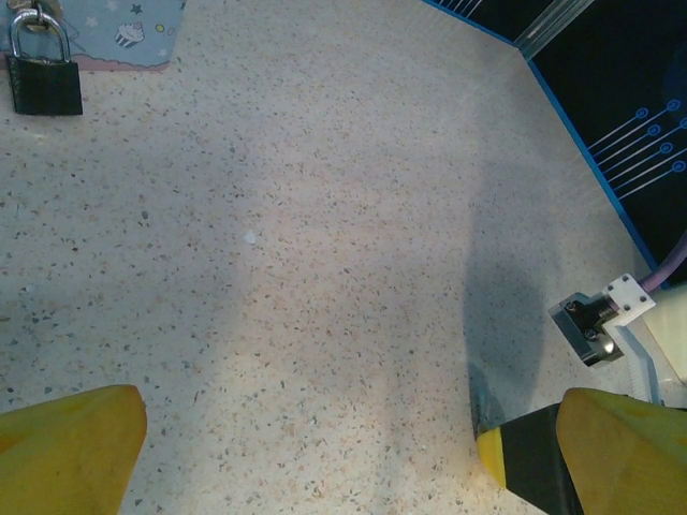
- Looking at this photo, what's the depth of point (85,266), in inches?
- approx. 8.2 inches
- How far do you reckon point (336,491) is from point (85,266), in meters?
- approx. 0.176 meters
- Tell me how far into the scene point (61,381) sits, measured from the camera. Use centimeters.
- approx. 18.2 centimeters
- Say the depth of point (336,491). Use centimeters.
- approx. 22.4 centimeters
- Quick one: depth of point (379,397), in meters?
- approx. 0.267 meters
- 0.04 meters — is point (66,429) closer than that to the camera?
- no
